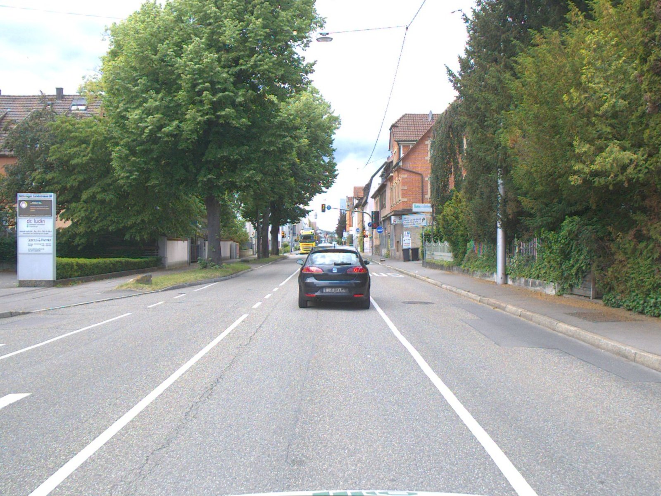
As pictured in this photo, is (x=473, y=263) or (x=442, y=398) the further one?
(x=473, y=263)

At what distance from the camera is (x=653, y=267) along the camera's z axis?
40.9 ft

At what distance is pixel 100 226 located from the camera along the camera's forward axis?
119 feet

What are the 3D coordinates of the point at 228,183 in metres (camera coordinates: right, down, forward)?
(-5.29, -3.20, 34.56)

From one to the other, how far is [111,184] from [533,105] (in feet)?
92.6

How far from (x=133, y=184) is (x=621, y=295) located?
2480cm

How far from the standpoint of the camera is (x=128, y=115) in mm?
30839

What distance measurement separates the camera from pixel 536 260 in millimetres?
20356

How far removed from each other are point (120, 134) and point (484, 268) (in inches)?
823

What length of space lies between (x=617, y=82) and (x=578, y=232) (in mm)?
5550

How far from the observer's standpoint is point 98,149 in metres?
36.4

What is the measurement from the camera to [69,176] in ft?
121

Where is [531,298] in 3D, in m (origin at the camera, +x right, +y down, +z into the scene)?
(5.20, 1.23, 17.22)

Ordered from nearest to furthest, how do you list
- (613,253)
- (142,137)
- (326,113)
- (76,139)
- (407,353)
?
(407,353), (613,253), (142,137), (76,139), (326,113)

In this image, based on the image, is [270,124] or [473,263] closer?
[473,263]

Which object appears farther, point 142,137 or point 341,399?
point 142,137

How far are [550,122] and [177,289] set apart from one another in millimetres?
16781

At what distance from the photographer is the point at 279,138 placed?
33390mm

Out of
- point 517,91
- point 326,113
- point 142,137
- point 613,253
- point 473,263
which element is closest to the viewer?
point 517,91

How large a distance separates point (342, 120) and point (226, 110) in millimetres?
45026

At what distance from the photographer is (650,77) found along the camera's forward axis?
10.5m

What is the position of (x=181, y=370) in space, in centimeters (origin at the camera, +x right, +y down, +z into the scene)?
(-187, 147, 840)

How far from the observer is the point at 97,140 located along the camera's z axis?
35.7 metres
